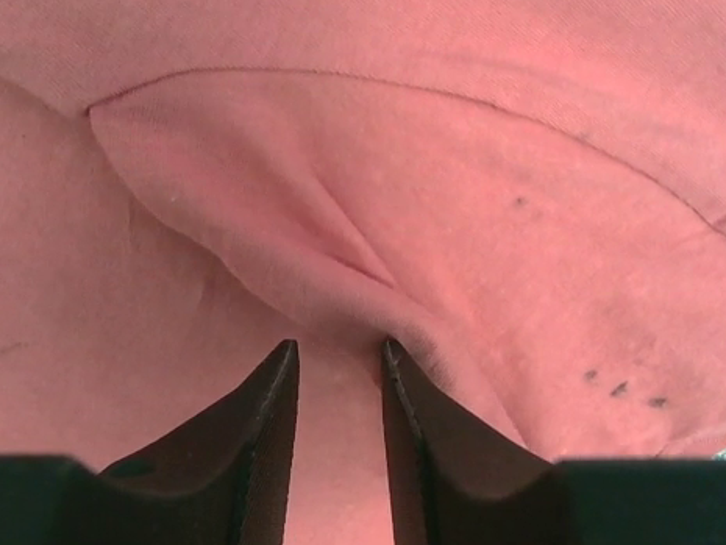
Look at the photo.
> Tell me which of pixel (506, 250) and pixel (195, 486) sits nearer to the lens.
pixel (195, 486)
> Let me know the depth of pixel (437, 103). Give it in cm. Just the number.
14.7
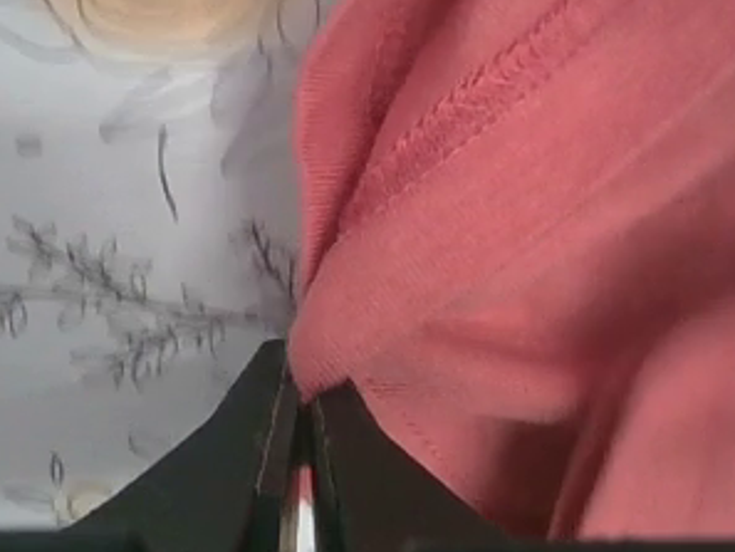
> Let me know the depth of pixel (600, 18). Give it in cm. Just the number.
12.0
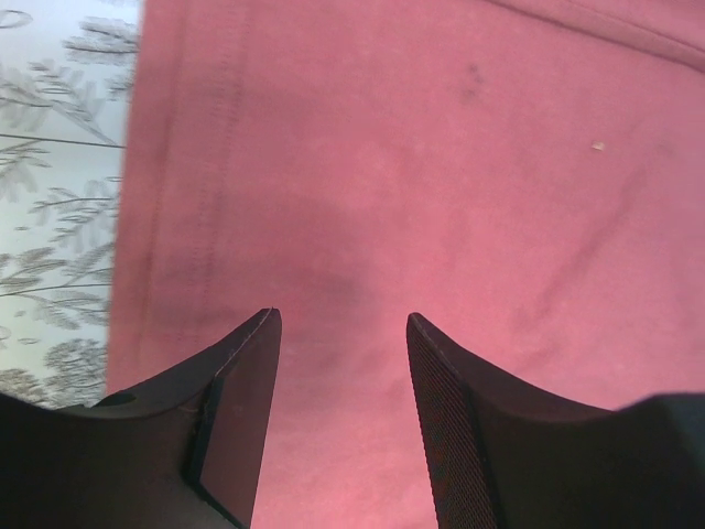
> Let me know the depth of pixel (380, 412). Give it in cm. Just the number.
20.2
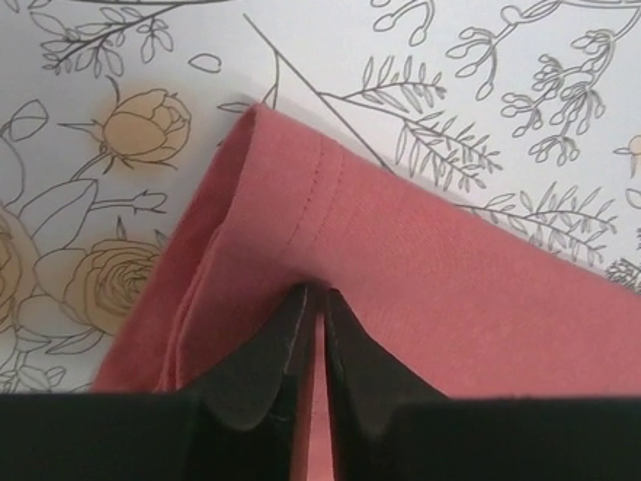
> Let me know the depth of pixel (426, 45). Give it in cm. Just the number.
13.8
